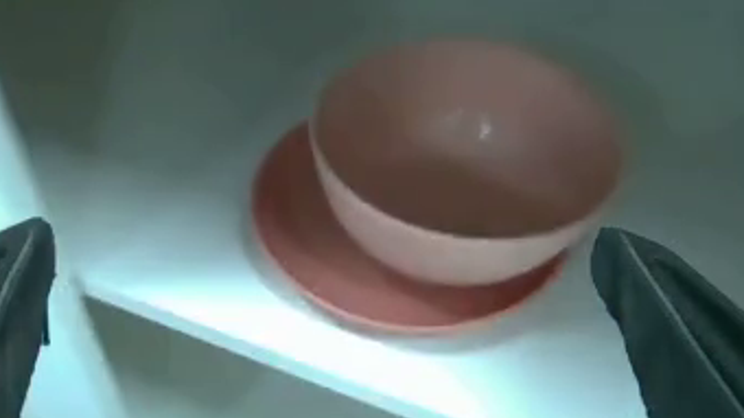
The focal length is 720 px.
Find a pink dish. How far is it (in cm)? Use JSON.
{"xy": [465, 141], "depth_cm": 38.7}
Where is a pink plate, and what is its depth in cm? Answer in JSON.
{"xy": [381, 300], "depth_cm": 34.1}
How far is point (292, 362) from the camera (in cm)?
33.8
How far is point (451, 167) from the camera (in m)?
0.39
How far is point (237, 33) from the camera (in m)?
0.51
